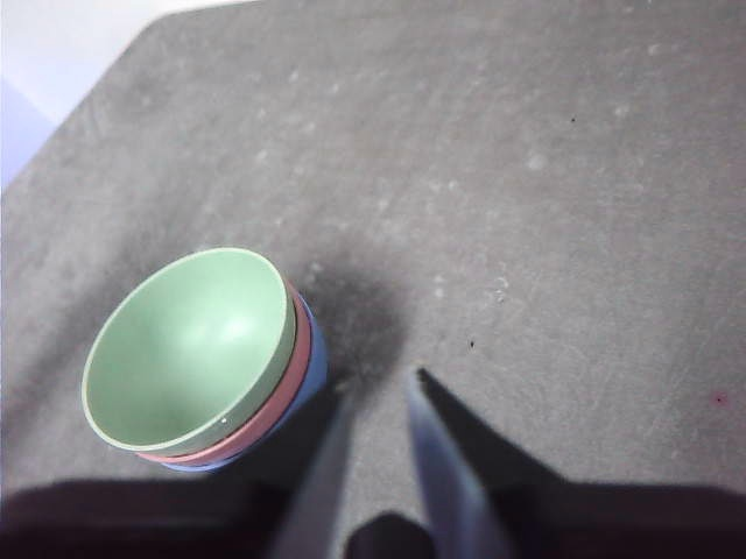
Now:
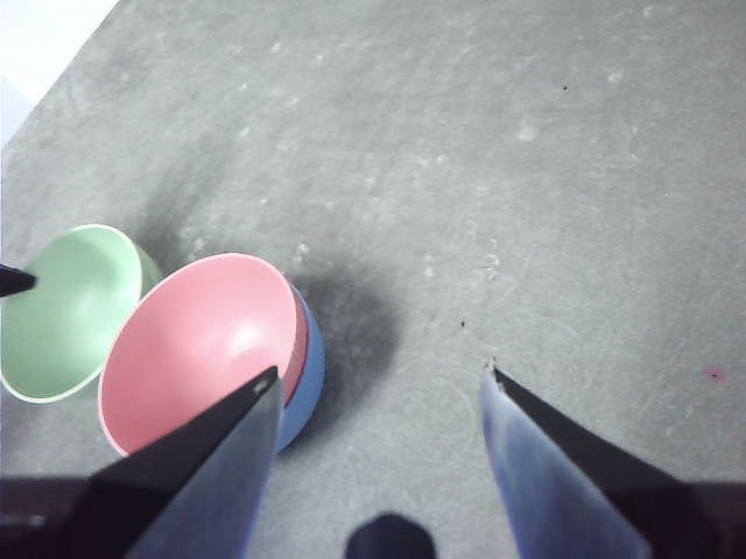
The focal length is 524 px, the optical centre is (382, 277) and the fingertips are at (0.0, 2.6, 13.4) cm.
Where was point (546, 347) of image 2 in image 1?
[553, 369]
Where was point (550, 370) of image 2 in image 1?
[558, 391]
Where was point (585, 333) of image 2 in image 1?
[592, 356]
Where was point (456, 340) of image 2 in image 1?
[465, 360]
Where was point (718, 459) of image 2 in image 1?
[722, 482]
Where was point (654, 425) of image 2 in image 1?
[660, 447]
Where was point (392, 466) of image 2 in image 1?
[399, 482]
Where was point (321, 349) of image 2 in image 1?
[324, 360]
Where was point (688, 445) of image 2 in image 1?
[693, 468]
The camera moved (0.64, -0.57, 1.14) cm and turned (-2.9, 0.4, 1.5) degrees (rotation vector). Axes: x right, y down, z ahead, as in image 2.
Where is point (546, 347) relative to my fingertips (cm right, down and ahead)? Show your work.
In image 1: (553, 369)
Lens distortion: small
Without the rotation = (553, 369) rotated by (2.9, -0.4, -1.5) degrees = (550, 337)
Parallax in y = 337 - 347 = -10 px
Pixels from centre = 337 - 277 = 60 px
Depth = (focal length * move down - pixels from centre * move ahead) / parallax = (524 * (-0.57) - 60 * 1.14) / (-10) = (-298.68 - 68.4) / (-10) = -367.08 / (-10) = 36.7 cm
Right of the camera = (x - centre x) * depth / focal length = (546 - 382) * 36.7 / 524 = 11.5 cm
Down from the camera = (y - centre y) * depth / focal length = (347 - 277) * 36.7 / 524 = 4.9 cm
Offset = (right, down, depth) - fingertips = (11.5, 4.9, 36.7) - (0.0, 2.6, 13.4) = (11.5, 2.3, 23.3) cm
Would the fingertips close on that exact spot? no
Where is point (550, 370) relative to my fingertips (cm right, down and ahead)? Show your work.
In image 1: (558, 391)
Lens distortion: small
Without the rotation = (558, 391) rotated by (2.9, -0.4, -1.5) degrees = (555, 359)
Parallax in y = 359 - 370 = -11 px
Pixels from centre = 359 - 277 = 82 px
Depth = (focal length * move down - pixels from centre * move ahead) / parallax = (524 * (-0.57) - 82 * 1.14) / (-11) = (-298.68 - 93.48) / (-11) = -392.16 / (-11) = 35.7 cm
Right of the camera = (x - centre x) * depth / focal length = (550 - 382) * 35.7 / 524 = 11.4 cm
Down from the camera = (y - centre y) * depth / focal length = (370 - 277) * 35.7 / 524 = 6.3 cm
Offset = (right, down, depth) - fingertips = (11.4, 6.3, 35.7) - (0.0, 2.6, 13.4) = (11.4, 3.7, 22.3) cm
Would the fingertips close on that exact spot? no
